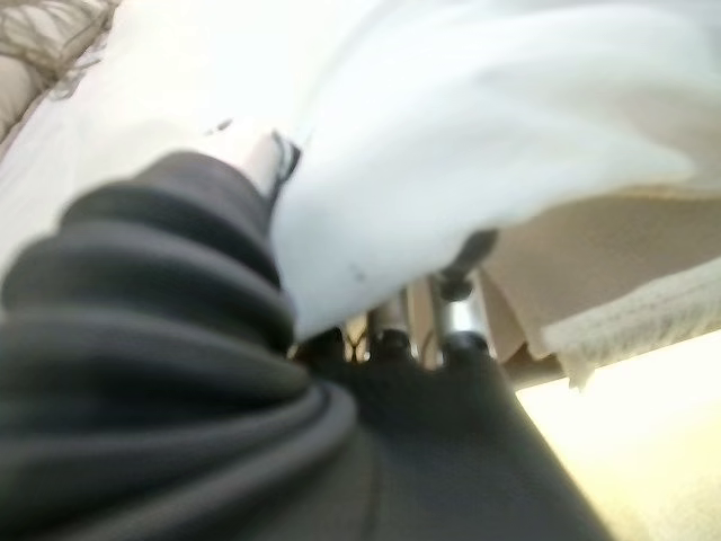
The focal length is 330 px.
The camera is separated from the spot at pixel column 65, row 68 by 794 mm.
Judging by eye, the spot at pixel column 151, row 135 is 452 mm from the camera.
The spot at pixel column 151, row 135 lies at a distance from the spot at pixel column 65, row 68 of about 597 mm.
